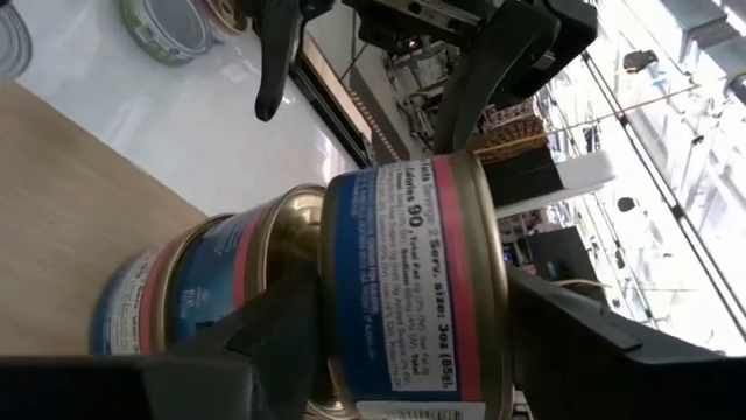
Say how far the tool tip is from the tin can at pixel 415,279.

The tin can at pixel 415,279 is 0.7 inches away.

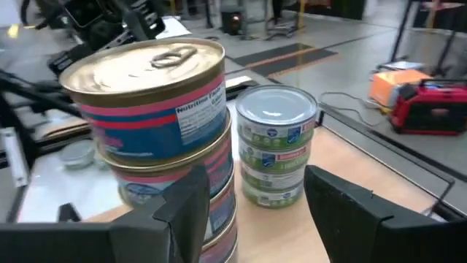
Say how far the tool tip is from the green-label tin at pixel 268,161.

The green-label tin at pixel 268,161 is 5.4 inches away.

